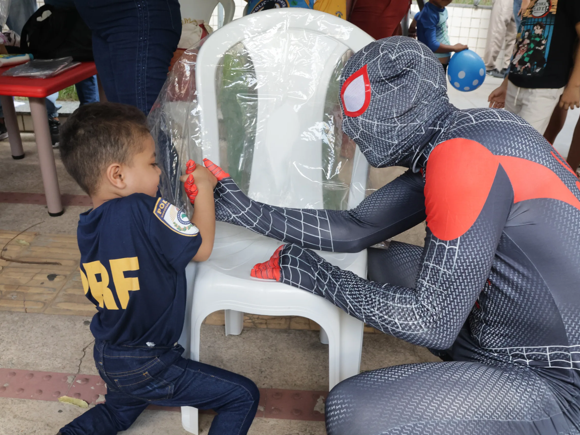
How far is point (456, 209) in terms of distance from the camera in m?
0.82

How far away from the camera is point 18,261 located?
6.45 ft

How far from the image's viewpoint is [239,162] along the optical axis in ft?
4.98

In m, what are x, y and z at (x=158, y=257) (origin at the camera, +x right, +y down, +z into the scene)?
(-0.28, 0.09, 1.05)

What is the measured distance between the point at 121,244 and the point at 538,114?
2.09 m

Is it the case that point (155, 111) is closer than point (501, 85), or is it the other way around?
point (155, 111)

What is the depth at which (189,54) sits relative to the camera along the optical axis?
138 cm

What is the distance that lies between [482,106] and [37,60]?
13.9 ft

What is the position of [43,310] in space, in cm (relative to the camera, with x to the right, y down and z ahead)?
(-85, 32, 169)

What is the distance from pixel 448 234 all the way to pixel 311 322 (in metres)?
0.95

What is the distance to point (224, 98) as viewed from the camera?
1.43 m

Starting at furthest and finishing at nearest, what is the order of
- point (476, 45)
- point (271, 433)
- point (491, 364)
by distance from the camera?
1. point (476, 45)
2. point (271, 433)
3. point (491, 364)

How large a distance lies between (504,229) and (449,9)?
740 centimetres

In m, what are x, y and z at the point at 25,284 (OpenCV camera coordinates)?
(-0.99, 0.25, 1.83)

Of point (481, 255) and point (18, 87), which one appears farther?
point (18, 87)

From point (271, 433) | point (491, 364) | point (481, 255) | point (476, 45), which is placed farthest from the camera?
point (476, 45)

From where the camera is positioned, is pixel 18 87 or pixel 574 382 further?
pixel 18 87

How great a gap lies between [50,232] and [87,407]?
114 cm

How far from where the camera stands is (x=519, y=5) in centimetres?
420

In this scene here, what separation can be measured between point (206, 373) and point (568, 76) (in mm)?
2158

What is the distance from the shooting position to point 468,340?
1.09 meters

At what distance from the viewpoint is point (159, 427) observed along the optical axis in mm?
1269

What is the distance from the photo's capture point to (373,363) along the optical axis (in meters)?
1.50
